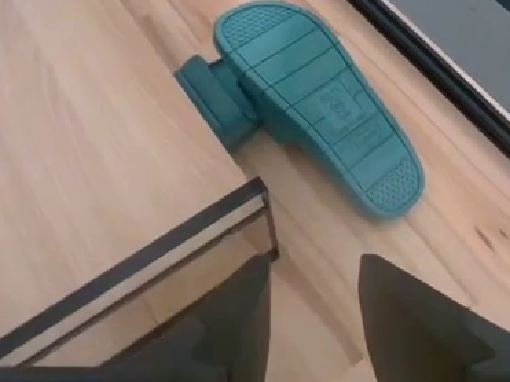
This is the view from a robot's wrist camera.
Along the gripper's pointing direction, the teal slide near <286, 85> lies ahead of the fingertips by 33.0 centimeters.
